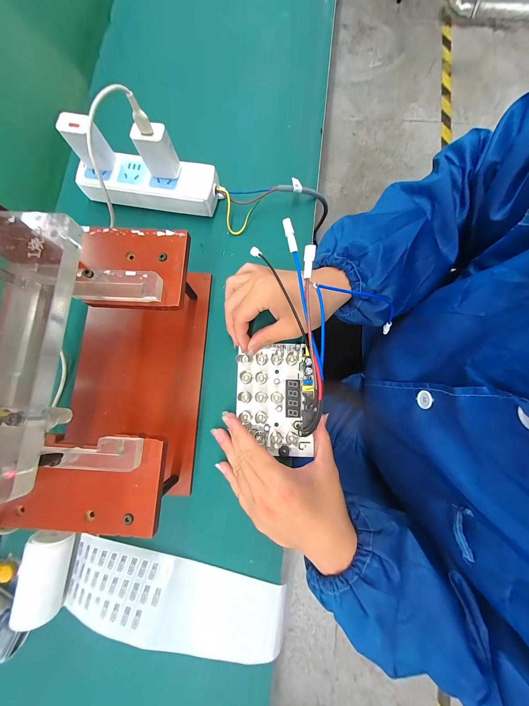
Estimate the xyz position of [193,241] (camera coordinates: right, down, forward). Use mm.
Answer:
(-92, -144, 327)

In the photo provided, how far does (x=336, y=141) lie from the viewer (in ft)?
3.80

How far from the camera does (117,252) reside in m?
0.23

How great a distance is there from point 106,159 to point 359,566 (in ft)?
1.65

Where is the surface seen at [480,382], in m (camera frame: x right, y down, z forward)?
(0.178, 0.024, 0.208)

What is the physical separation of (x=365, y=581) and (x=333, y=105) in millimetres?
1673

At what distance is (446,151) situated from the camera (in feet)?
0.97

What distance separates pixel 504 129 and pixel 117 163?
16.45 inches

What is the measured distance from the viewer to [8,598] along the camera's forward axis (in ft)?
0.85

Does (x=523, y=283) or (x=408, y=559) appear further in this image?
(x=408, y=559)

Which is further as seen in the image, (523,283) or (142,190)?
(142,190)

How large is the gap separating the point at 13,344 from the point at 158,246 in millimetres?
136

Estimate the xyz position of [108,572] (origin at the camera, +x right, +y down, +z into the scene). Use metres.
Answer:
(-0.156, 0.219, 0.252)

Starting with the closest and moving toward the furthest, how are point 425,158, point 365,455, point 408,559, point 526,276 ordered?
1. point 526,276
2. point 408,559
3. point 365,455
4. point 425,158

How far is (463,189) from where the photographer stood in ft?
0.89

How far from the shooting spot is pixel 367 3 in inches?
49.41

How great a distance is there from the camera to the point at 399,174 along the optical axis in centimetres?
112.3

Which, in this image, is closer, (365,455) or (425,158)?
(365,455)

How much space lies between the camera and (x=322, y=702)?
849 millimetres

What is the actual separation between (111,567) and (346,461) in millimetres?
328

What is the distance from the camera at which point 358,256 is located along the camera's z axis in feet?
0.82

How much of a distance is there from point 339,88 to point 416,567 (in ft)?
5.75

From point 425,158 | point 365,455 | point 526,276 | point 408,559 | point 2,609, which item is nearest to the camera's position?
point 526,276
